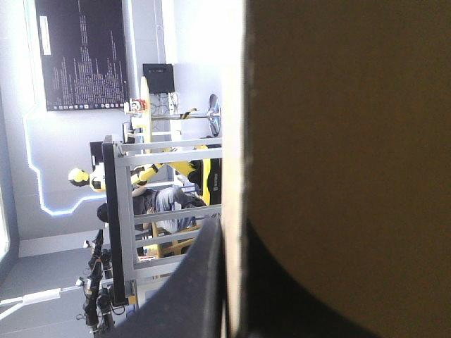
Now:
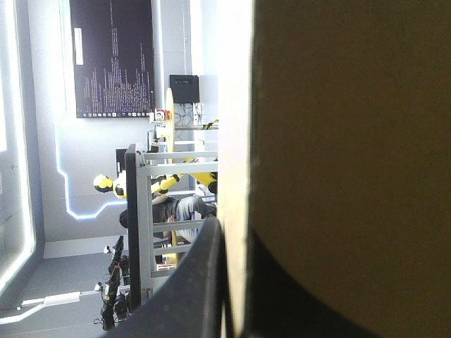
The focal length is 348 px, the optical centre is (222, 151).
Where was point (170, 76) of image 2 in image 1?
[143, 65]
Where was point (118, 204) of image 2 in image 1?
[96, 198]
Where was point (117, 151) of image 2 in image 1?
[91, 144]
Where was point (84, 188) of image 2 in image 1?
[58, 183]
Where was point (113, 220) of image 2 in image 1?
[91, 215]
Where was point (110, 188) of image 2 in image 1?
[87, 182]
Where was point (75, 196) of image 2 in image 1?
[49, 191]
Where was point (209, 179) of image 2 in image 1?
[188, 169]
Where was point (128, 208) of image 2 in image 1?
[107, 202]
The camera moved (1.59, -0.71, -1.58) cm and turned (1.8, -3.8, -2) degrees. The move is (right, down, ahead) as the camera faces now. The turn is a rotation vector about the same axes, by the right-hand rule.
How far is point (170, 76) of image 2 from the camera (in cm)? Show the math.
In image 1: (143, 65)
Lens distortion: small
With the camera's turn undone = (143, 65) rotated by (-1.8, 3.8, 2) degrees = (170, 75)
Disparity in y = 75 − 76 = -1 px, too small to triangulate
Estimated depth ≈ 575.1 cm
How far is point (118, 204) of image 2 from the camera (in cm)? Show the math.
In image 1: (96, 198)
Lens distortion: small
With the camera's turn undone = (96, 198) rotated by (-1.8, 3.8, 2) degrees = (119, 204)
Disparity in x = 119 − 118 = 1 px, too small to triangulate
Estimated depth ≈ 590.3 cm
